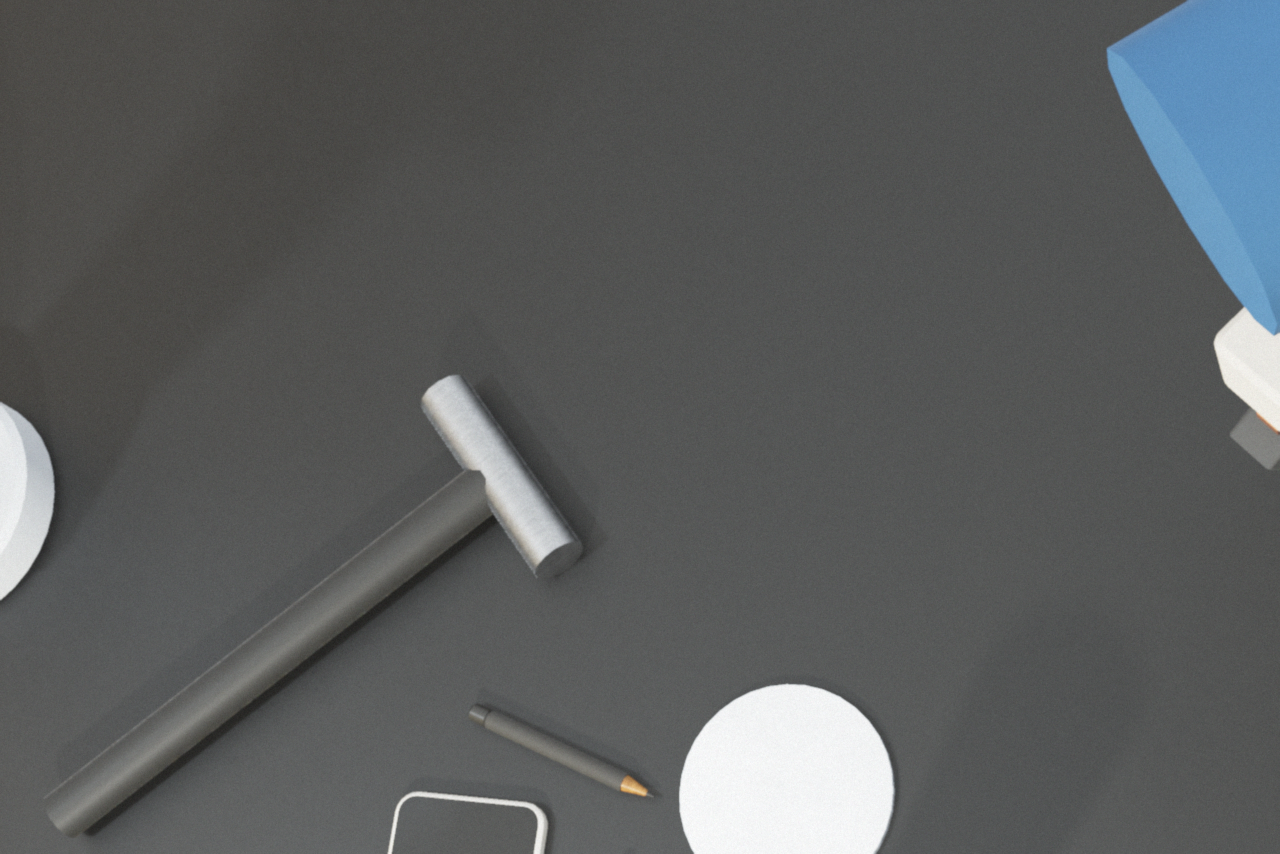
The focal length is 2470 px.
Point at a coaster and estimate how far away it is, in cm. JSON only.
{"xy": [787, 777], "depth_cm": 111.7}
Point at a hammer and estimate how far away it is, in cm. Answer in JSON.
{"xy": [339, 601], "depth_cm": 119.3}
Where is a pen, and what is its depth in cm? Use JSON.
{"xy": [555, 750], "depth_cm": 115.0}
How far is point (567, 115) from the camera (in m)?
1.269
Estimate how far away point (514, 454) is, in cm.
119.4
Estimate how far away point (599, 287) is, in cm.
123.1
